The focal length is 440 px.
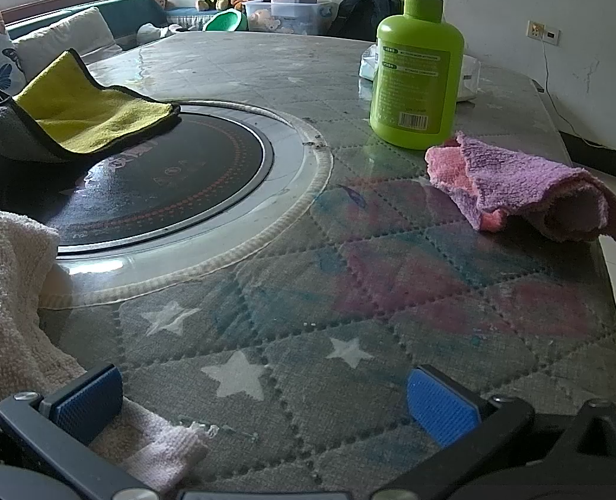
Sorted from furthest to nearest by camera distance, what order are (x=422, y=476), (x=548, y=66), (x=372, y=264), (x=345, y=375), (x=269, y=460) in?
(x=548, y=66)
(x=372, y=264)
(x=345, y=375)
(x=269, y=460)
(x=422, y=476)

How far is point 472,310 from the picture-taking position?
0.197m

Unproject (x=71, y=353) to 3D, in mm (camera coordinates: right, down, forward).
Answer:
(-99, 43, 164)

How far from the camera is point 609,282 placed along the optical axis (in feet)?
0.718

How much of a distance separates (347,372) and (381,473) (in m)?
0.044

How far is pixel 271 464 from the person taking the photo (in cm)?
13.2

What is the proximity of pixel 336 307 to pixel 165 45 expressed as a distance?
742 millimetres

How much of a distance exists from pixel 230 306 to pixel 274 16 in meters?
2.280

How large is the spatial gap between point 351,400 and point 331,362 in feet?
0.064

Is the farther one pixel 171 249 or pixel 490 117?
pixel 490 117

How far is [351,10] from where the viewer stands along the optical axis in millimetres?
2114

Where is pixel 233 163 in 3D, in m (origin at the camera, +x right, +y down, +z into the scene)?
(-0.054, -0.064, 0.319)

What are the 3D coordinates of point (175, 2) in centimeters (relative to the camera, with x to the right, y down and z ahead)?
(-85.2, -168.8, 255.6)

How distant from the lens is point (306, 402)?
0.153 m

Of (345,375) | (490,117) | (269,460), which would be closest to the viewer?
(269,460)

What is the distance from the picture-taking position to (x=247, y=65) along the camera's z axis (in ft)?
1.899

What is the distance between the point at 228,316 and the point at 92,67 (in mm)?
629

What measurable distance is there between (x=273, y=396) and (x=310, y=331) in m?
0.037

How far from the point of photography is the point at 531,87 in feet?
1.958

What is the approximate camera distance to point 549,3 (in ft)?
5.913

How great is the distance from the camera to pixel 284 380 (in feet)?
0.528

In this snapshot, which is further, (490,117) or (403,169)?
(490,117)

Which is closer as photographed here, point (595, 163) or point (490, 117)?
point (490, 117)
